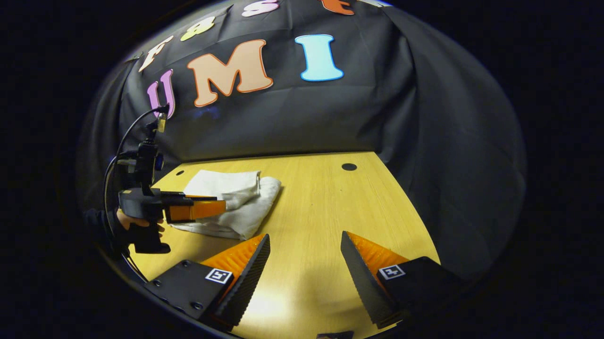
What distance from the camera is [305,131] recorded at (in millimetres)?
593

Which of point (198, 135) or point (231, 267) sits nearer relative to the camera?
point (231, 267)

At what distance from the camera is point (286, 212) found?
1.174ft

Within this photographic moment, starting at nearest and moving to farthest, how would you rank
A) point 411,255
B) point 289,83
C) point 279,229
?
point 411,255
point 279,229
point 289,83

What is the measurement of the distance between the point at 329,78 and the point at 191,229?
2.368 ft

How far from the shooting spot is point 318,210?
0.352 m

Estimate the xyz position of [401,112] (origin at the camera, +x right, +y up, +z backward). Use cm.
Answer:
(42.3, 29.4, -49.6)

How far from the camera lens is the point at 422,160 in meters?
0.554

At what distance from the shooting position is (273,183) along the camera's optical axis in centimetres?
42.1

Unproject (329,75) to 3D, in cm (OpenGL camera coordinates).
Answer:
(10.2, 42.3, -45.6)

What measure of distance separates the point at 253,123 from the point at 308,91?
0.276 meters

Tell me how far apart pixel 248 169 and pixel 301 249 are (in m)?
0.454

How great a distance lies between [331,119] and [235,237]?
54.7 centimetres

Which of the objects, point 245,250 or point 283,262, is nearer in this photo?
point 245,250

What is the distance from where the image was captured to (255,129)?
0.607 metres

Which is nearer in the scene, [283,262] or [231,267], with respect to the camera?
[231,267]

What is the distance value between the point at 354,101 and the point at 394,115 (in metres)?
0.193

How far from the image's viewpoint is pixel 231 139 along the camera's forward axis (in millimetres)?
641

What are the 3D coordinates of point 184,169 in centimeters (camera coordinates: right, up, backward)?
(-72.0, 2.4, -71.1)

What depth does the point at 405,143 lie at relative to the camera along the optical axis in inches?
22.34

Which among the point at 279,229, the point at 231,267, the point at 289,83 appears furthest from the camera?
the point at 289,83

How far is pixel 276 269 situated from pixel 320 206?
19.9cm

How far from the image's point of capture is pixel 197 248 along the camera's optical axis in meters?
0.250
